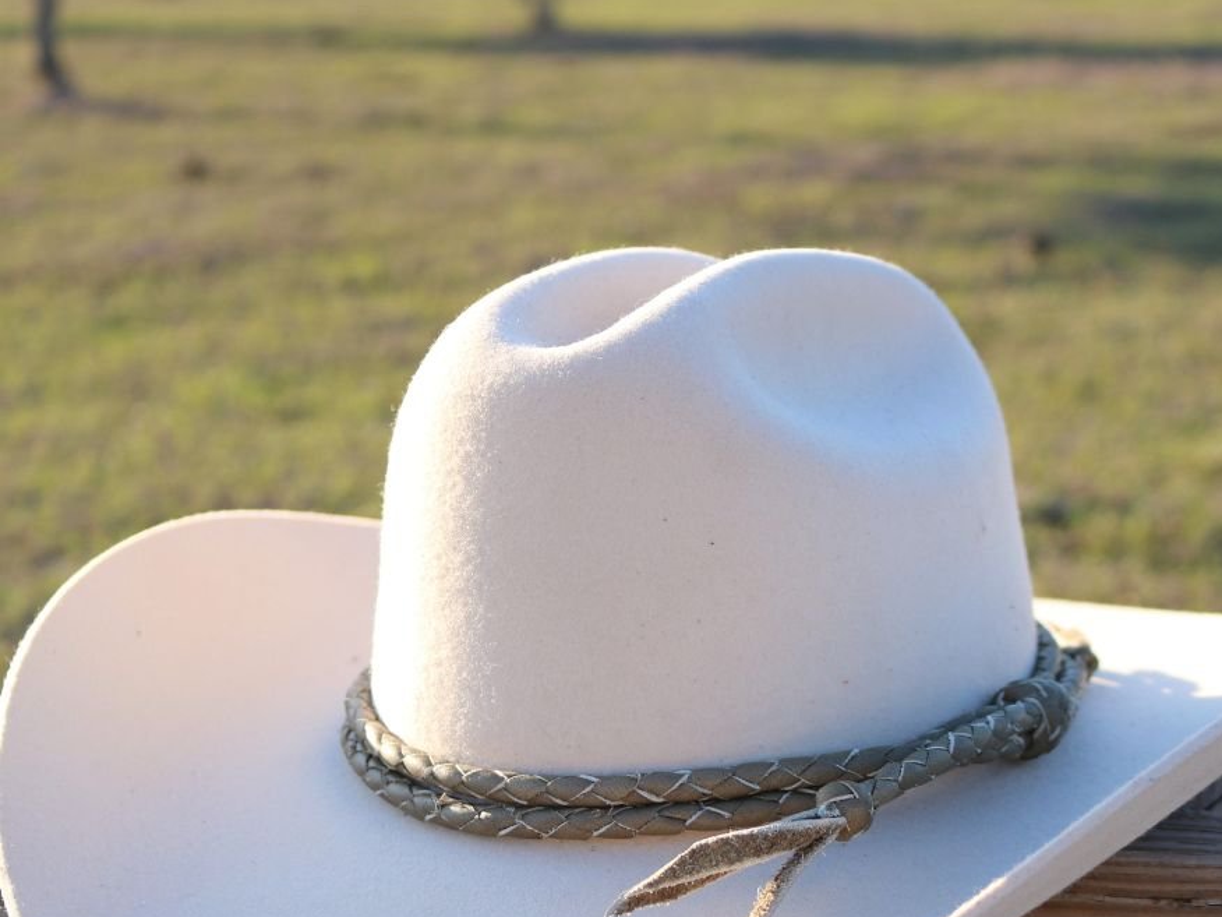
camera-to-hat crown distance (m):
0.74
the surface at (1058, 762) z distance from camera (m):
0.78
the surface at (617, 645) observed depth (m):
0.75
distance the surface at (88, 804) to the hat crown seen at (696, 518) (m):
0.20
